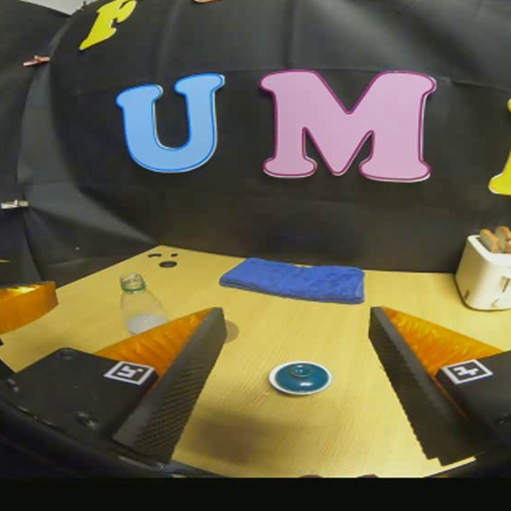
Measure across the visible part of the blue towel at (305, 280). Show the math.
Actual size ≈ 34.0 cm
Opposite edges: (226, 273), (363, 286)
Size in pixels = √((363 − 226)² + (286 − 273)²) = 138 px
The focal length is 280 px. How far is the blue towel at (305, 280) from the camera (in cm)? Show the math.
Depth = focal length × actual size / size in pixels = 280 × 34.0 / 138 = 69.0 cm
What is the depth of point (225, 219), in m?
0.704
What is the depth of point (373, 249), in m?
0.661
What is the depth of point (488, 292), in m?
0.461
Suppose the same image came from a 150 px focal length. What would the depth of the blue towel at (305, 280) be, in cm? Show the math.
Depth = focal length × actual size / size in pixels = 150 × 34.0 / 138 = 37.0 cm
